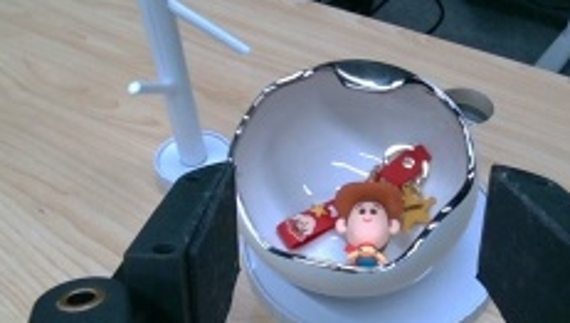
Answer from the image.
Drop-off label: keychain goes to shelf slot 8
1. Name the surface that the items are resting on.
A light wooden table
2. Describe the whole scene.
A white bowl with a shiny silver rim holds a keychain with a small cowboy figure and a red strap. Behind it to the left is a white stand with peg-like arms, all on a light wooden table. Two black gripper jaws reach in from the left and right sides.
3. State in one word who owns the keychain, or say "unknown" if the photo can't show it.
Unknown
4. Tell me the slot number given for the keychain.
Slot 8
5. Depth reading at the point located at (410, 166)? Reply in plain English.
That's 33.6 centimeters.
